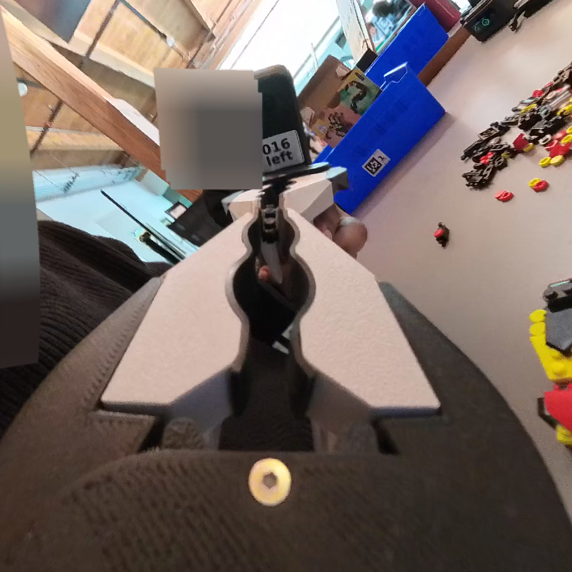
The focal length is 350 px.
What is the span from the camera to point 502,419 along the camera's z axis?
0.220 feet

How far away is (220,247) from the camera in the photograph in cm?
10.5

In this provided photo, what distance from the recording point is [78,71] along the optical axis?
1888mm

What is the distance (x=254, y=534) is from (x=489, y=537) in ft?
0.10

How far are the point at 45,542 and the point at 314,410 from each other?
0.163ft

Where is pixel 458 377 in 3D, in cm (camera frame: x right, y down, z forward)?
(3.4, 1.7, 7.4)

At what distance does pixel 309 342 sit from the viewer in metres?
0.08

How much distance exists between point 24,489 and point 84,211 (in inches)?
203.55

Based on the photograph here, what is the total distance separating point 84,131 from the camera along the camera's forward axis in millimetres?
4522

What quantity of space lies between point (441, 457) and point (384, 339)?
0.03 m

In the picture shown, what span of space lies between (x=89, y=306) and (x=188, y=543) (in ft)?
0.92

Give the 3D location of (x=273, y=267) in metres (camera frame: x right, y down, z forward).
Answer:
(-0.008, -0.013, 0.206)

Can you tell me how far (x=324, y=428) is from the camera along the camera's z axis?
80 mm

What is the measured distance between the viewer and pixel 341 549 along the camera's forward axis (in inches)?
1.92

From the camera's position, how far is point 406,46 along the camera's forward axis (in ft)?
2.60

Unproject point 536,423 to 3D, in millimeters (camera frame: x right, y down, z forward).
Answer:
(110, 59, 168)

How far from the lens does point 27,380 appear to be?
212mm

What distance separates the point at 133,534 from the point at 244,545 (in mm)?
14
